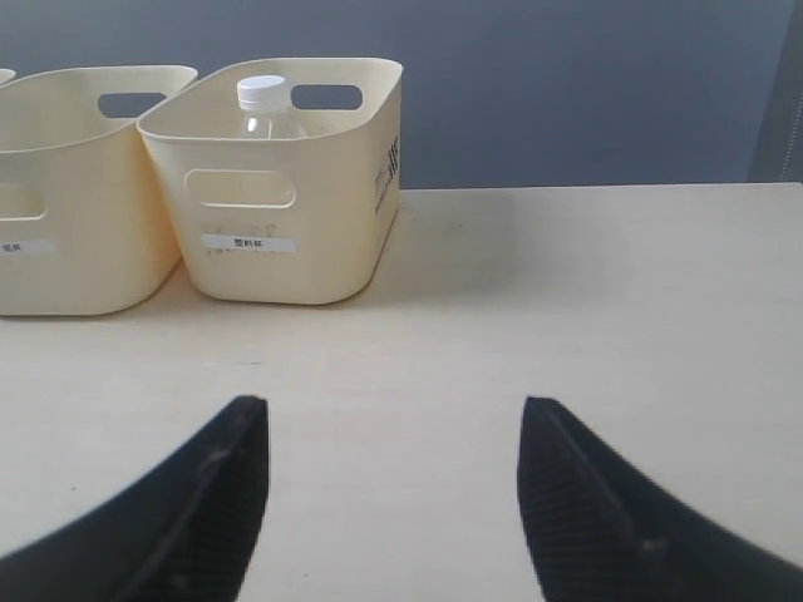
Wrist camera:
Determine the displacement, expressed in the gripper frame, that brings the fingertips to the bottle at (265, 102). left by 0.098 meters, then up by 0.030 meters, then forward by 0.394 meters
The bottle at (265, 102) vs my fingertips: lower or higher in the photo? higher
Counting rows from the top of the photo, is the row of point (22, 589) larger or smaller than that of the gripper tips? larger
